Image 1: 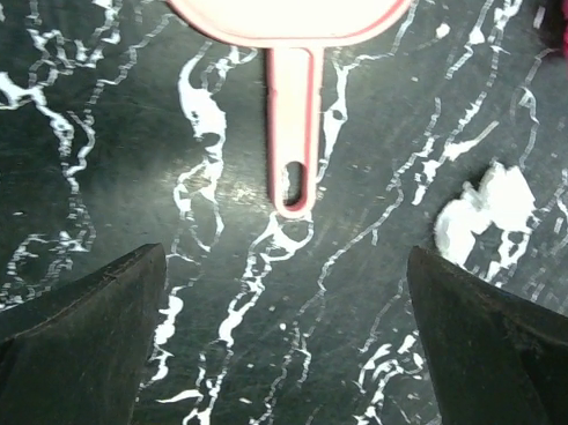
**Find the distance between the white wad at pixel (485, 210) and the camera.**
25 cm.

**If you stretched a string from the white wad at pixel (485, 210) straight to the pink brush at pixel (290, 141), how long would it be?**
12 cm.

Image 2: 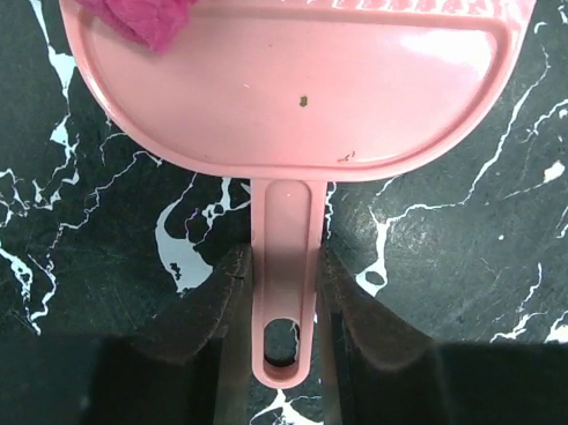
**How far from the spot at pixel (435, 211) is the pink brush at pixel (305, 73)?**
6 cm.

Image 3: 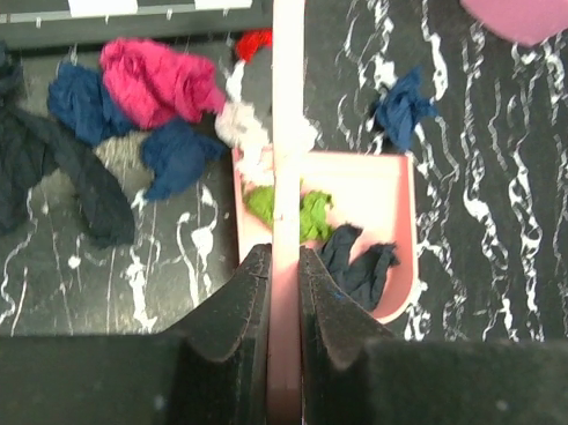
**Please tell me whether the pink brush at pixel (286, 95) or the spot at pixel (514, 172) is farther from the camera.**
The spot at pixel (514, 172).

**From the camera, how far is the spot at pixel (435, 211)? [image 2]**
15 cm.

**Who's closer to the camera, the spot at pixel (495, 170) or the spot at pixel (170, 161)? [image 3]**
The spot at pixel (170, 161).

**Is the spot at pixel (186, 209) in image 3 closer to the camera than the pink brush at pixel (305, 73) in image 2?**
No.

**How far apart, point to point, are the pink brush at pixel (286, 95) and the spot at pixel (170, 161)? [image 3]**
15 cm.

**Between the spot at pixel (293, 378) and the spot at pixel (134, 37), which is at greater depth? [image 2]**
The spot at pixel (293, 378).

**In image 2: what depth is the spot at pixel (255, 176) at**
13 cm.

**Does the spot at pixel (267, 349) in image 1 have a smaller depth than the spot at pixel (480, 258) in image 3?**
Yes.

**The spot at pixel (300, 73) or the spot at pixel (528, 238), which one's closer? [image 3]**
The spot at pixel (300, 73).

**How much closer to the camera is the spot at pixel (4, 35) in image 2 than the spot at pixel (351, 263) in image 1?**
13 cm.

